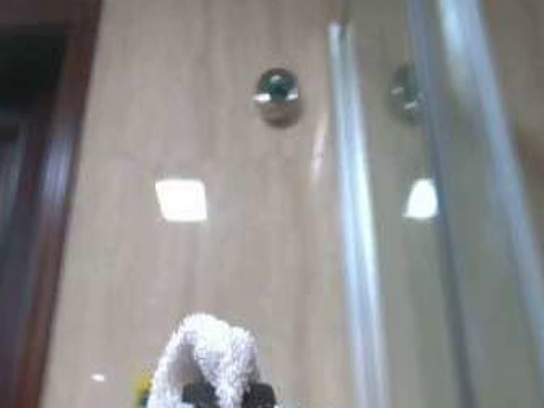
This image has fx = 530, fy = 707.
Input: distance from camera to pixel (51, 13), in centimeters? Reply in plain English.
Output: Pixel (51, 13) has a depth from the camera of 117.5cm.
Input: How far from the camera would you say pixel (75, 57) is, in centimeters? Reply in plain English.
Output: By my estimate, pixel (75, 57) is 112.8cm from the camera.
Input: Find the depth of pixel (407, 394). [centimeters] Reply in plain English.
Output: Pixel (407, 394) sits 84.4cm from the camera.
